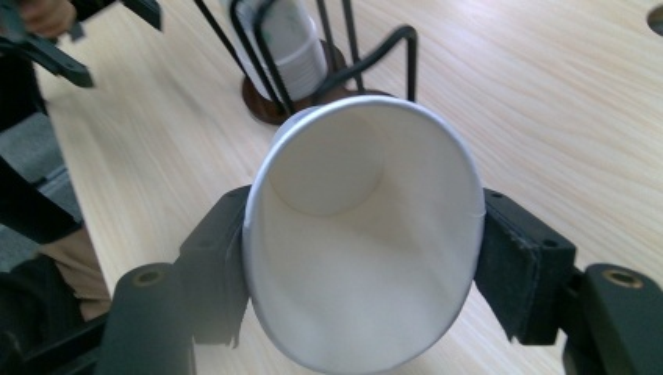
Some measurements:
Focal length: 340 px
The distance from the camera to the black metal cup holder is 0.160 m.
